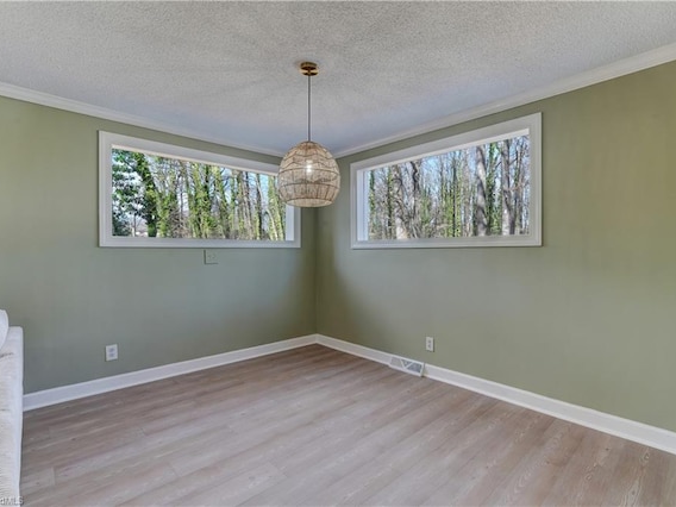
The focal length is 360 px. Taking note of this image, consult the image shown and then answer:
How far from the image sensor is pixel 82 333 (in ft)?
10.3

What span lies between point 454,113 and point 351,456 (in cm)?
287

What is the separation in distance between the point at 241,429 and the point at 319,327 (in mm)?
2326

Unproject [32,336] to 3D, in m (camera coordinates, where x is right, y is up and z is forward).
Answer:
(-2.39, -0.65, 2.93)

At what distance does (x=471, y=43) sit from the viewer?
2.12 metres

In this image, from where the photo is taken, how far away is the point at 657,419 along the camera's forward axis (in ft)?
7.16

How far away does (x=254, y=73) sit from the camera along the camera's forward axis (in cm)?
251

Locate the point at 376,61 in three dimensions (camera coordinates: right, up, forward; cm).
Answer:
(26, 126, 234)

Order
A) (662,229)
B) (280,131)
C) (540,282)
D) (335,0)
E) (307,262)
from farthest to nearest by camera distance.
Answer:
(307,262) → (280,131) → (540,282) → (662,229) → (335,0)

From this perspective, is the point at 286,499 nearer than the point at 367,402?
Yes

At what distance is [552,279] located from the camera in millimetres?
2659

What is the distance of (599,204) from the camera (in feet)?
7.96

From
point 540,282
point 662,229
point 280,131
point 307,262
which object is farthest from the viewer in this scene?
point 307,262

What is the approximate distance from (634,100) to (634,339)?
5.16ft

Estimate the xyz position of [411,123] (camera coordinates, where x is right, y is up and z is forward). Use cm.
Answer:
(72, 127, 348)

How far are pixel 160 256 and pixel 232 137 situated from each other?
1.47 m

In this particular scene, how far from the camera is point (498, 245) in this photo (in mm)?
2990

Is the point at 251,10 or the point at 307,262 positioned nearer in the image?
the point at 251,10

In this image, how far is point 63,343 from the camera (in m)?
3.06

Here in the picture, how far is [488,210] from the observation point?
314 cm

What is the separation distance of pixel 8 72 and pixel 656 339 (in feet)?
15.2

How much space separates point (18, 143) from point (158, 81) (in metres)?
1.24

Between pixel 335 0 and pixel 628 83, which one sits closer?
pixel 335 0
